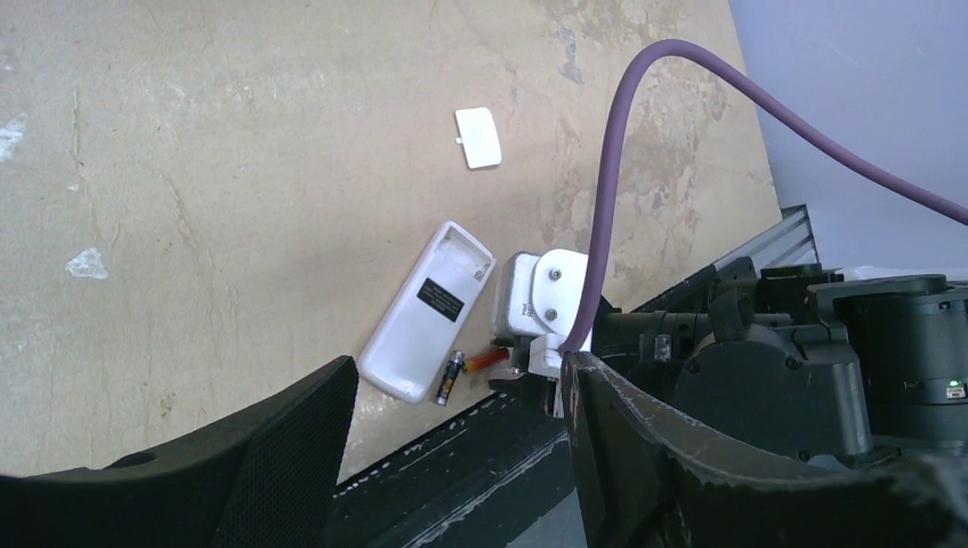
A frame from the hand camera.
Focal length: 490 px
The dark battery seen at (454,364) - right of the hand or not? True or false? False
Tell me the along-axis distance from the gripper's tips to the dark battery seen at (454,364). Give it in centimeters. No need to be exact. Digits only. 12
